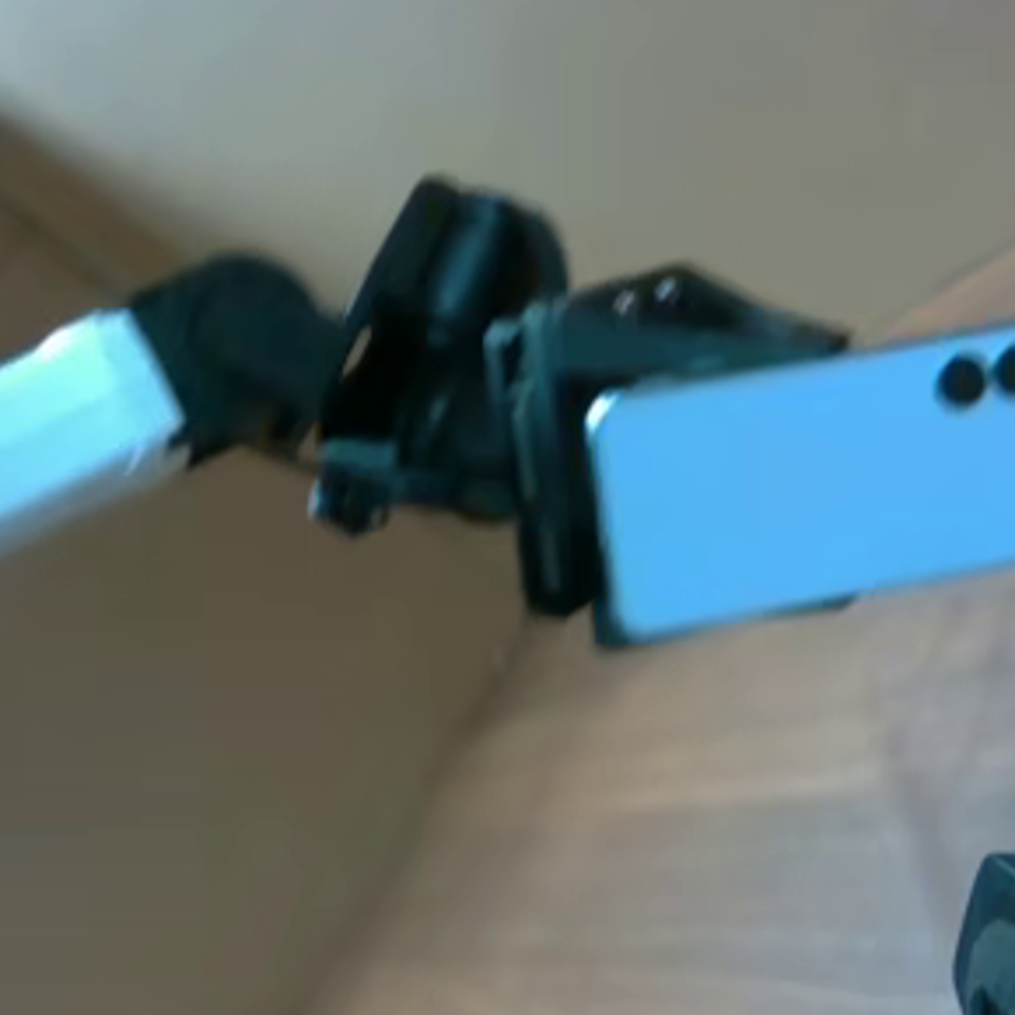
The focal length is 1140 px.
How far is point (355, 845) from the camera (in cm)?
101.6
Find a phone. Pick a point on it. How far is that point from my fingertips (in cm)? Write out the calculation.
Where the fingertips would meet: at (413, 904), depth: about 9.5 cm
Phone: at (827, 477), depth: about 30.5 cm
Forward = object depth - fingertip depth = 30.5 - 9.5 = 21.0 cm
Right of the fingertips: about 11.1 cm
Down from the fingertips: about -3.7 cm
Distance = sqrt(forward^2 + right^2 + down^2) = sqrt(21.0^2 + 11.1^2 + (-3.7)^2) = 24.0 cm
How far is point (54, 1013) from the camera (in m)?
0.882
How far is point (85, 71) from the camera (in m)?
1.048
